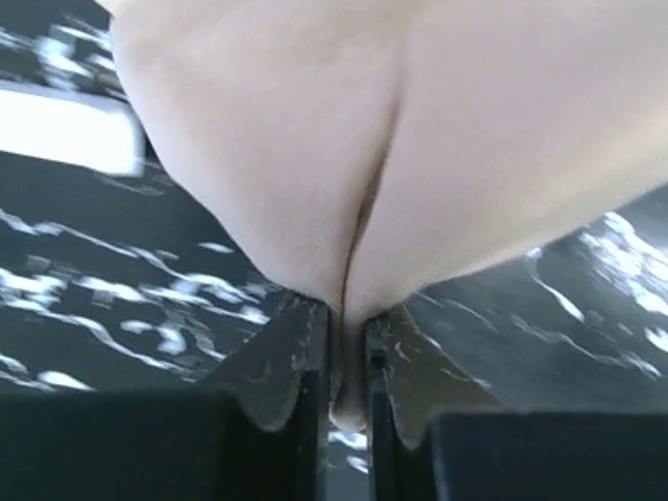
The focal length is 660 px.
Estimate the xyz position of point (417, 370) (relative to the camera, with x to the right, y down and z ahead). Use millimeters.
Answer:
(11, 16, 90)

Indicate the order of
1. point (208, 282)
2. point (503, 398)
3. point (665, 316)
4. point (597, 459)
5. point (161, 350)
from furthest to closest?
point (161, 350) → point (208, 282) → point (665, 316) → point (503, 398) → point (597, 459)

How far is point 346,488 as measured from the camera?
1.200ft

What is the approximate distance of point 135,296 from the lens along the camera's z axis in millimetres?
352

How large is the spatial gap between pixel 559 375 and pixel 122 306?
22.5cm

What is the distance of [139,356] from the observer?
0.366 meters

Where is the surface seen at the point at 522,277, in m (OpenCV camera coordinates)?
(0.086, 0.012, 0.298)

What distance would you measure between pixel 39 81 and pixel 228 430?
322 millimetres

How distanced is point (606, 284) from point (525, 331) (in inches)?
1.69

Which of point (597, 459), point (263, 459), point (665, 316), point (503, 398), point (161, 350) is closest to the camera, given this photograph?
point (597, 459)

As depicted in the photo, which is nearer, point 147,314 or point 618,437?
point 618,437

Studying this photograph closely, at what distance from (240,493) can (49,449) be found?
0.84 inches

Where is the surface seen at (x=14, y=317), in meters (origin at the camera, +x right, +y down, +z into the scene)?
(-0.178, 0.037, 0.377)

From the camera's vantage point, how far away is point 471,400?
3.17 inches

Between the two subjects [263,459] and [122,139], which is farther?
[122,139]

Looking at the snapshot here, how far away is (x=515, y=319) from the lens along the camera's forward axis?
1.005ft

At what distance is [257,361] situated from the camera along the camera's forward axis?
9.3 cm

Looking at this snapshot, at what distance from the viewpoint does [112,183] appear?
0.330m

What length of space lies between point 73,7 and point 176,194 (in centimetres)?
9.8

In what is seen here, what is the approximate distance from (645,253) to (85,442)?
0.288 metres

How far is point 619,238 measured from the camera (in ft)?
0.921

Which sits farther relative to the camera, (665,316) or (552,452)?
(665,316)

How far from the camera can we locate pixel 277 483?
0.063 meters
